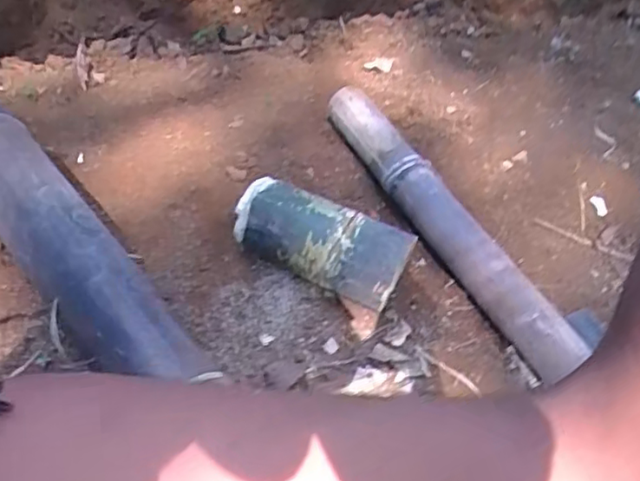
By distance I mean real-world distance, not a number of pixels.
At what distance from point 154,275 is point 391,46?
71.0cm

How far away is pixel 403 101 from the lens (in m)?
1.151

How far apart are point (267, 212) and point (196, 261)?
132 mm

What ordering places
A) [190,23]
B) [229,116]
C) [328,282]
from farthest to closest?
[190,23] > [229,116] > [328,282]

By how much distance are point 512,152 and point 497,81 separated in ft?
0.771

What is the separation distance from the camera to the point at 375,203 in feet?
3.218

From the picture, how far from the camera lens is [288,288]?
85.4 cm

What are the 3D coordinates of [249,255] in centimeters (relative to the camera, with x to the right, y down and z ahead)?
(-9.3, 2.0, 85.9)

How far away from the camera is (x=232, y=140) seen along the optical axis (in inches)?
39.45

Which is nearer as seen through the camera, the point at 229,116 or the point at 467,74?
the point at 229,116

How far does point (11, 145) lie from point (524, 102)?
33.19 inches

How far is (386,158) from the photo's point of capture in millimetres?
926

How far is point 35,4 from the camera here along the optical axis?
1.536 metres

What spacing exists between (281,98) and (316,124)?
0.074 metres

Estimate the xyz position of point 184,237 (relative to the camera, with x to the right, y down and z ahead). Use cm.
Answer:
(-18.9, -0.4, 90.7)

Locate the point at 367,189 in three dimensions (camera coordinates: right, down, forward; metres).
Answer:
(0.072, -0.077, 0.987)

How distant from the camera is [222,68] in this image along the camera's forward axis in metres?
1.158

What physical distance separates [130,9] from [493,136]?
3.110 ft

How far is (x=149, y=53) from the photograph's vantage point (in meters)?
1.187

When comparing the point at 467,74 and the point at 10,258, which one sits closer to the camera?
the point at 10,258

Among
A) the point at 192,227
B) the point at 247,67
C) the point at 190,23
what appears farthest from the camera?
the point at 190,23

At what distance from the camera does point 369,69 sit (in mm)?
1193

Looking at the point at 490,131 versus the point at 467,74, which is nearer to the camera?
the point at 490,131
